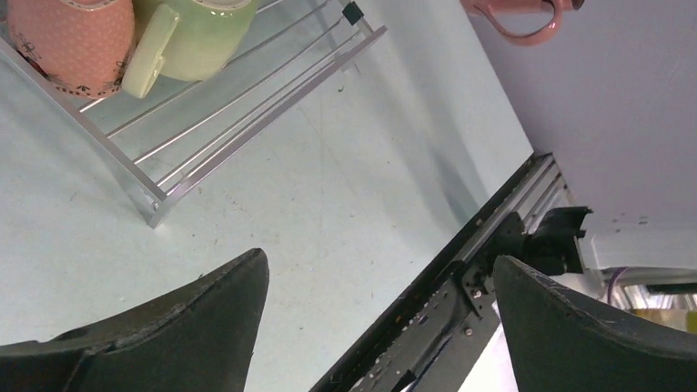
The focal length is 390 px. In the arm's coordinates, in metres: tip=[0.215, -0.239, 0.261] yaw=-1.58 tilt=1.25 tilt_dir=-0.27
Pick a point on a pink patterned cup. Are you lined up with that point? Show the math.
Pink patterned cup: pixel (71, 33)
Going straight down, the gripper lands at: (205, 300)
Gap right in the image ≈ -0.118 m
Gap up in the image ≈ 0.142 m
Image right, in the arm's axes = (cos(yaw), sin(yaw)) = (cos(-1.58), sin(-1.58)) = (-0.009, -1.000)
Image up, in the arm's axes = (-sin(yaw), cos(yaw)) = (1.000, -0.009)
Move = gap right · image right + gap up · image up = -0.118 · (-0.009, -1.000) + 0.142 · (1.000, -0.009) = (0.143, 0.117) m
New position = tip + move = (0.215, -0.239) + (0.143, 0.117) = (0.358, -0.122) m
Length of the move = √(0.143² + 0.117²) = 0.185 m
Lined up (within 0.02 m)? 0.185 ≥ 0.02, so no
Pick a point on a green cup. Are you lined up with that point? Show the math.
Green cup: pixel (192, 28)
Going straight down, the gripper lands at: (205, 300)
Gap right in the image ≈ -0.058 m
Gap up in the image ≈ 0.175 m
Image right, in the arm's axes = (cos(yaw), sin(yaw)) = (cos(-1.58), sin(-1.58)) = (-0.009, -1.000)
Image up, in the arm's axes = (-sin(yaw), cos(yaw)) = (1.000, -0.009)
Move = gap right · image right + gap up · image up = -0.058 · (-0.009, -1.000) + 0.175 · (1.000, -0.009) = (0.176, 0.056) m
New position = tip + move = (0.215, -0.239) + (0.176, 0.056) = (0.391, -0.183) m
Length of the move = √(0.176² + 0.056²) = 0.185 m
Lined up (within 0.02 m)? 0.185 ≥ 0.02, so no
